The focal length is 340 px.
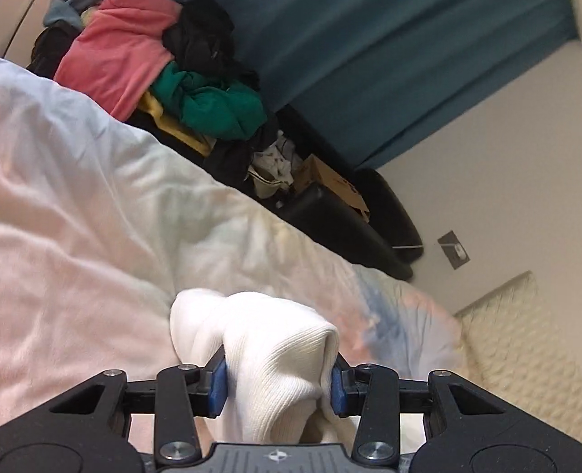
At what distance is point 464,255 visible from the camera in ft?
4.277

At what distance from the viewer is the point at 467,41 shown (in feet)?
4.044

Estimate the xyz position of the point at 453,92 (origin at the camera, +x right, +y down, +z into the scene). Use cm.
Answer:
(81.0, -73.5, 145.2)

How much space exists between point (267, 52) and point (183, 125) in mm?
585

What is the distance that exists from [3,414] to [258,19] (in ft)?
4.263

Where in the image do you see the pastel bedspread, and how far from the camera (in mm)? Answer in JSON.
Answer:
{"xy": [26, 227], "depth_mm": 186}

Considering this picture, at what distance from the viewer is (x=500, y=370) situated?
91.3cm

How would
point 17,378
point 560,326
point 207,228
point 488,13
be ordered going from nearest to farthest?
point 17,378 → point 207,228 → point 560,326 → point 488,13

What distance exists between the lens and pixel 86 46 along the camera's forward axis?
643 mm

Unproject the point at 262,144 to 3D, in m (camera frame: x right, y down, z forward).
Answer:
(-0.082, -0.273, 0.978)

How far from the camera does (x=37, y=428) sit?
0.049 metres

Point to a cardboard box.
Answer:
(335,181)

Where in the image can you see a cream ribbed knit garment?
[275, 350]

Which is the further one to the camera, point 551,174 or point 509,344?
point 551,174

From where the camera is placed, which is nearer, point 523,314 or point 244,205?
point 244,205

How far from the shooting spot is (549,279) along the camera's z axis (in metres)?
1.029

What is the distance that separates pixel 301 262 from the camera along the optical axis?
505mm

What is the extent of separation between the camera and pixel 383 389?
8.5 centimetres

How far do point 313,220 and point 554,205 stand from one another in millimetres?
1069

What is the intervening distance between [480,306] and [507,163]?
2.357 feet
